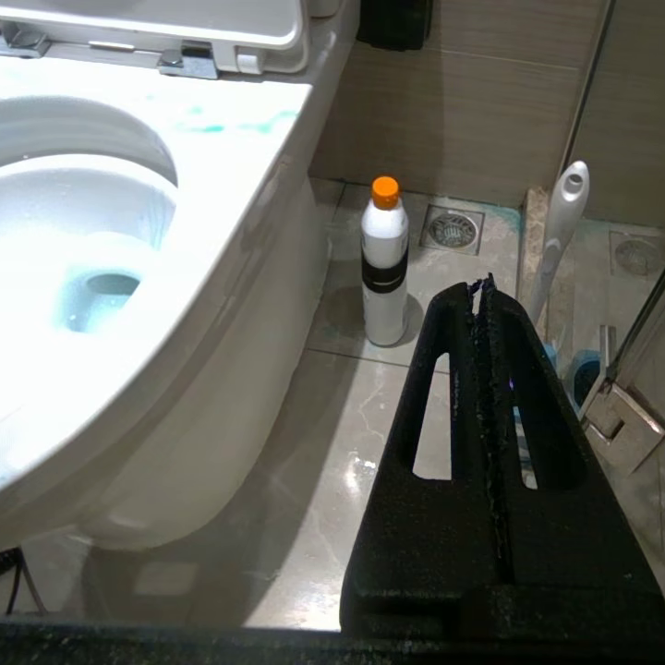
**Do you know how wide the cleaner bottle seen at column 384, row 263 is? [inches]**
Approx. 2in

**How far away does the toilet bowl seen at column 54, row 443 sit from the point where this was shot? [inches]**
Approx. 14in

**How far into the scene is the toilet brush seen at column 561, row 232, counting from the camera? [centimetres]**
Approx. 49cm

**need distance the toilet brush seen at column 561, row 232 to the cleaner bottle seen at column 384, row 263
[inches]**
Approx. 12in

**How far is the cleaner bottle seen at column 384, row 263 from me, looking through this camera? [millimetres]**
Approx. 743mm

